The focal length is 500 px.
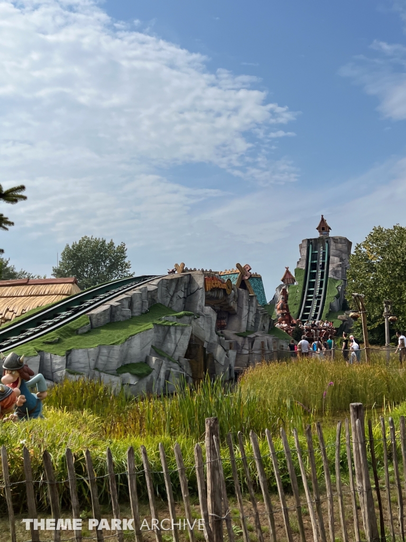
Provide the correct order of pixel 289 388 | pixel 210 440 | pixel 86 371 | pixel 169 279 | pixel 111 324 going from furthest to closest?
pixel 169 279, pixel 111 324, pixel 86 371, pixel 289 388, pixel 210 440

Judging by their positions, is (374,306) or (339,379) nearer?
(339,379)

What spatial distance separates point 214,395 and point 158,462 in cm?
194

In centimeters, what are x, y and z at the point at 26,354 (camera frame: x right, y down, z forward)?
(-472, 222, 1334)

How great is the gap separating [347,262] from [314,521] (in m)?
44.9

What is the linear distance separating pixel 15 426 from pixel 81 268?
4637 centimetres

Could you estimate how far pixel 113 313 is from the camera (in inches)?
703

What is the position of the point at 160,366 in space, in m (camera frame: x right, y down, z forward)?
(-1.35, 3.05, 16.06)

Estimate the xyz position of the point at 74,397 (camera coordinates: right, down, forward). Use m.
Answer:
(-2.61, 2.56, 10.14)

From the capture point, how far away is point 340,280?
4616 cm

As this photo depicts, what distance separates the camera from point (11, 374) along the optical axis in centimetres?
754

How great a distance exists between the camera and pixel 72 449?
5.54 metres

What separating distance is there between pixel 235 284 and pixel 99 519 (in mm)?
31717

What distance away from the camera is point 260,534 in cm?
394

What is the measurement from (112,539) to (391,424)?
276 cm

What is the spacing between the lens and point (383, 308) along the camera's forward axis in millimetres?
29438

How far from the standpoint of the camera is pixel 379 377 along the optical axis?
11484 mm

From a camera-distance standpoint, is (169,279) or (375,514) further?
(169,279)

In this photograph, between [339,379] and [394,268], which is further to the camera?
[394,268]

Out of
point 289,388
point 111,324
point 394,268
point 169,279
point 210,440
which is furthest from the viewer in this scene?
point 394,268

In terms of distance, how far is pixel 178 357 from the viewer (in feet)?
58.0

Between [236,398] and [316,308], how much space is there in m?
39.2

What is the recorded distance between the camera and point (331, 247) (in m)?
47.9
